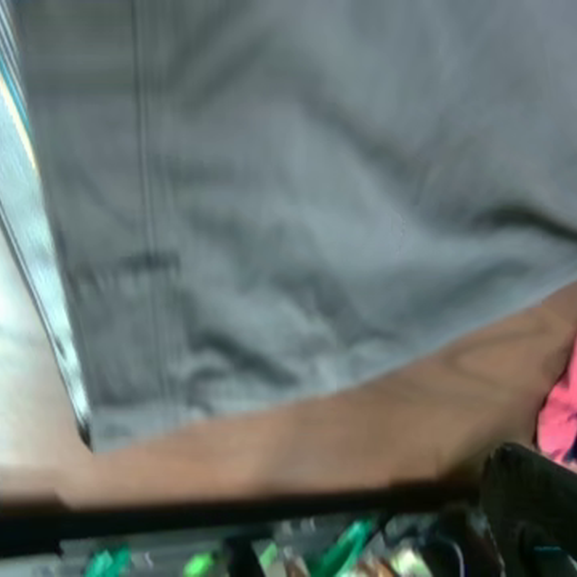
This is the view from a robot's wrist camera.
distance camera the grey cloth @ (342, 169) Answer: 24.1 cm
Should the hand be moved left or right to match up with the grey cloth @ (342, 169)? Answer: right
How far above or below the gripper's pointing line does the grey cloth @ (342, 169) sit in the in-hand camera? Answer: 1.6 cm up
